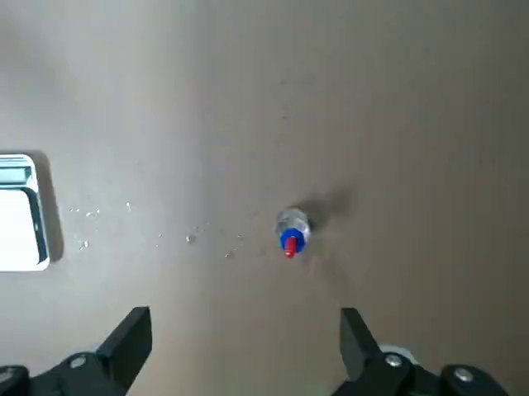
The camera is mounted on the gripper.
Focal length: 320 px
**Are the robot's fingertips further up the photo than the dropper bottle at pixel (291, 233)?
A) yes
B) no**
B

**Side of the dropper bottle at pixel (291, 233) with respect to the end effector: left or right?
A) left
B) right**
B

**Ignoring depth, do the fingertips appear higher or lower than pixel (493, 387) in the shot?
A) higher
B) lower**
A

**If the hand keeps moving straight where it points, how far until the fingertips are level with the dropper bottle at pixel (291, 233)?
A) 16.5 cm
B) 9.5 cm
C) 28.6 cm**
C

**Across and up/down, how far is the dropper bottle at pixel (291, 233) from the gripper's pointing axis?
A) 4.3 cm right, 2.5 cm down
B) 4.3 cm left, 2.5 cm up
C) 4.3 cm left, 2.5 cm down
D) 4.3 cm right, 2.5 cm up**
A

